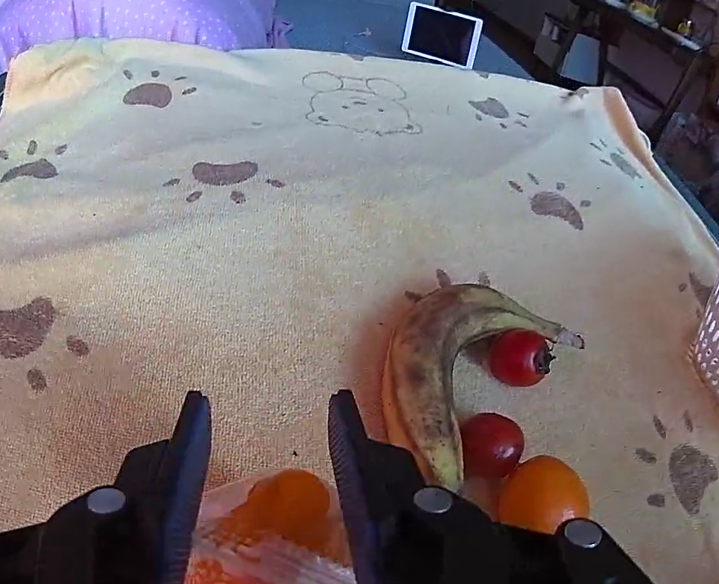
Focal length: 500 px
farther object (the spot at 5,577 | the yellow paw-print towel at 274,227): The yellow paw-print towel at 274,227
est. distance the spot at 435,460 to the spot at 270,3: 1911 millimeters
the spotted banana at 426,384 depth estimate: 205 millimeters
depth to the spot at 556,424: 236 millimeters
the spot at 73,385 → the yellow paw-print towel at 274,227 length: 139 millimeters
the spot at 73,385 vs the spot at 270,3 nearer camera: The spot at 73,385
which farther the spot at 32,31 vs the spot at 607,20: The spot at 607,20
